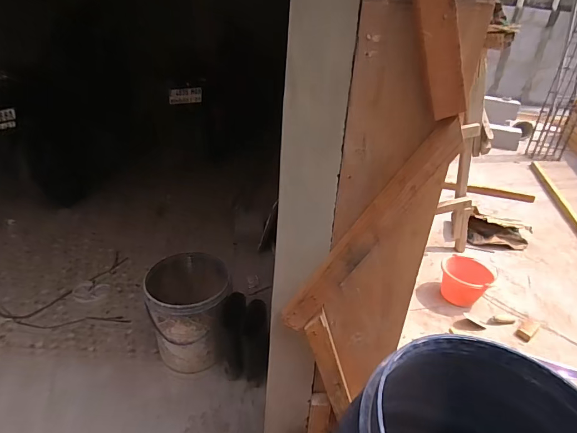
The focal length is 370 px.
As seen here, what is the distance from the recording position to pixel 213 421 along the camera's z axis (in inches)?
55.19

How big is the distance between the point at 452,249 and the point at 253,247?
122.0cm

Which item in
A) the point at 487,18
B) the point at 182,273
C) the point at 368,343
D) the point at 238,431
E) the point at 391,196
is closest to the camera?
the point at 487,18

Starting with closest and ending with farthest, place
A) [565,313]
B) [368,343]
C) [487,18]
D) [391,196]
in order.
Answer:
[487,18], [391,196], [368,343], [565,313]

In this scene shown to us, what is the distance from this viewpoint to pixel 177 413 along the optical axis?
1426 mm

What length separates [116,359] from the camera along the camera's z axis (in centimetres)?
156.6

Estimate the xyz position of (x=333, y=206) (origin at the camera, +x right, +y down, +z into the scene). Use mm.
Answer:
(93, -20, 760)

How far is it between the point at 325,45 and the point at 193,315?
1.029 metres

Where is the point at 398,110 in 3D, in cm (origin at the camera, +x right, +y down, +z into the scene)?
(19.8, -19.1, 65.8)

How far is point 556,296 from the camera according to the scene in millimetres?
1923

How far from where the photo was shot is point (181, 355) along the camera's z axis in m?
1.446

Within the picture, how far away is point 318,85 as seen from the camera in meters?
0.651

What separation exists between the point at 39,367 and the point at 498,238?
8.169 ft

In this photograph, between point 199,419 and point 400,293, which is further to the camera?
point 199,419

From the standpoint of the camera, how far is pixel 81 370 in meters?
1.523

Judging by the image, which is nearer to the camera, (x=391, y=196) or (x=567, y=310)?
(x=391, y=196)

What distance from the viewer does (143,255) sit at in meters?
2.104

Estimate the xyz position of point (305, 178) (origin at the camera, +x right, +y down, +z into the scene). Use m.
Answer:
(0.036, -0.075, 0.737)

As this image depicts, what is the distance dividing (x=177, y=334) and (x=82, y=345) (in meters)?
0.529

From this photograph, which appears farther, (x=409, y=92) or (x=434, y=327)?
(x=434, y=327)

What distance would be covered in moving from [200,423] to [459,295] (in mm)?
1277

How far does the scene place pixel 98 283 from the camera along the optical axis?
1.946 metres

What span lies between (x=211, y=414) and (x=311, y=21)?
4.529ft
